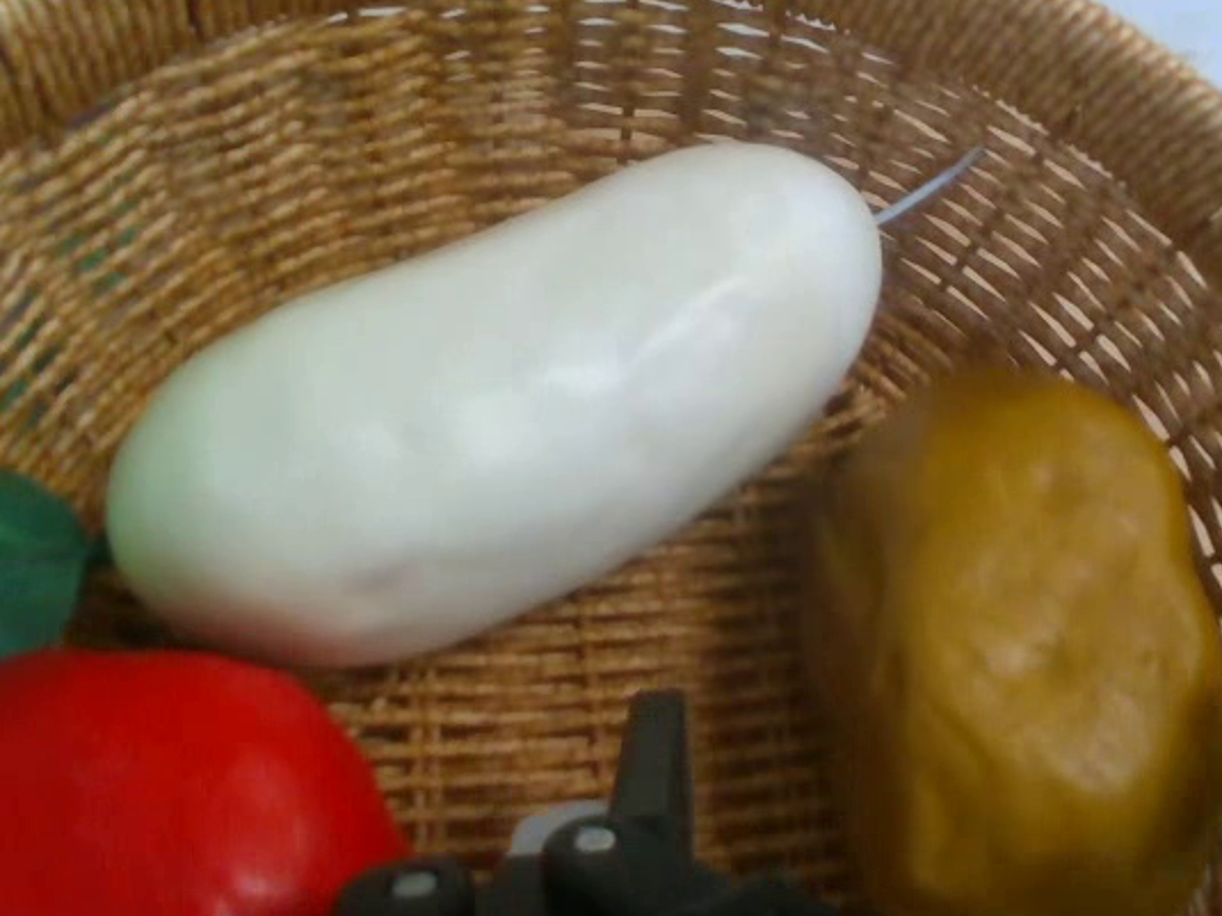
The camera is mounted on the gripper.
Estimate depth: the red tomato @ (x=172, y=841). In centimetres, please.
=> ~15.8 cm
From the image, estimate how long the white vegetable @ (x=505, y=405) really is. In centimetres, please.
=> ~12.5 cm
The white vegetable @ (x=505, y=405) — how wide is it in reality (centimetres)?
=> ~5.6 cm
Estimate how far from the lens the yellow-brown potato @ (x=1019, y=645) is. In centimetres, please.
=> ~19.3 cm
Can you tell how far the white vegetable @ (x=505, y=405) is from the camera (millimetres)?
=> ~193 mm
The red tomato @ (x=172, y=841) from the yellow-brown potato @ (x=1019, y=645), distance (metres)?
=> ~0.111 m
